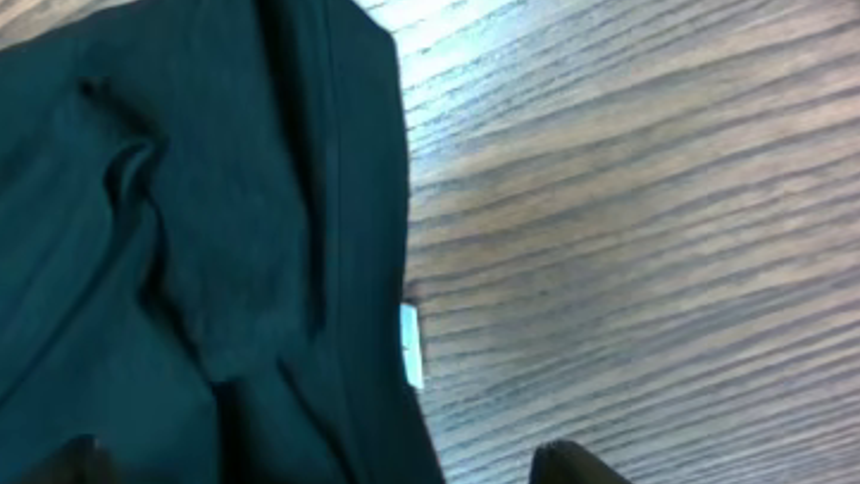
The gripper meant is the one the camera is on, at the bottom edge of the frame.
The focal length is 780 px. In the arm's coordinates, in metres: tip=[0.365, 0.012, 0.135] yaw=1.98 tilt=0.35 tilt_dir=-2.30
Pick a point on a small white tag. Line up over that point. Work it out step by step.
Small white tag: pixel (408, 308)
Going straight down, the gripper lands at: (389, 263)
Offset right in the image ≈ 0.007 m
Offset up in the image ≈ -0.015 m
Image right, in the arm's axes = (cos(yaw), sin(yaw)) = (cos(1.98), sin(1.98)) = (-0.398, 0.917)
Image up, in the arm's axes = (-sin(yaw), cos(yaw)) = (-0.917, -0.398)
Move = offset right * image right + offset up * image up = 0.007 * (-0.398, 0.917) + (-0.015) * (-0.917, -0.398) = (0.011, 0.012) m
New position = tip + move = (0.365, 0.012) + (0.011, 0.012) = (0.376, 0.024) m
Distance to move = sqrt(0.011^2 + 0.012^2) = 0.016 m
Lined up before moving (within 0.02 m)? 0.016 < 0.02, so yes
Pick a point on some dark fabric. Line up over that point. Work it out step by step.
Dark fabric: pixel (70, 249)
Going straight down, the gripper lands at: (389, 263)
Offset right in the image ≈ -0.099 m
Offset up in the image ≈ 0.001 m
Image right, in the arm's axes = (cos(yaw), sin(yaw)) = (cos(1.98), sin(1.98)) = (-0.398, 0.917)
Image up, in the arm's axes = (-sin(yaw), cos(yaw)) = (-0.917, -0.398)
Move = offset right * image right + offset up * image up = -0.099 * (-0.398, 0.917) + 0.001 * (-0.917, -0.398) = (0.038, -0.091) m
New position = tip + move = (0.365, 0.012) + (0.038, -0.091) = (0.403, -0.079) m
Distance to move = sqrt(0.038^2 + (-0.091)^2) = 0.099 m
Lined up before moving (within 0.02 m)? 0.099 >= 0.02, so no
